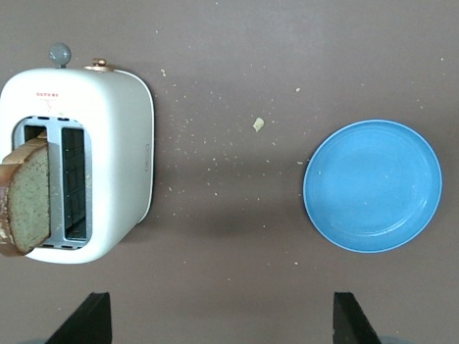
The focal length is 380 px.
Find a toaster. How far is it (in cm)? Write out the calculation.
Position in the image: (94, 111)
Edge pixels: (73, 69), (73, 263)
Span in pixels = 263 - 69 = 194 px
Real span ≈ 21.8 cm
Distance = focal length * real span / span in pixels = 380 * 21.8 / 194 = 42.7 cm
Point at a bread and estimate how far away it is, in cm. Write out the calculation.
Position in the image: (19, 204)
Edge pixels: (16, 149), (19, 254)
Span in pixels = sqrt((19 - 16)^2 + (254 - 149)^2) = 105 px
Real span ≈ 10.5 cm
Distance = focal length * real span / span in pixels = 380 * 10.5 / 105 = 38.0 cm
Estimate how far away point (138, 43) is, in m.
0.543
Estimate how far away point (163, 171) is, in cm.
57.8
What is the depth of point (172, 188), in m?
0.583
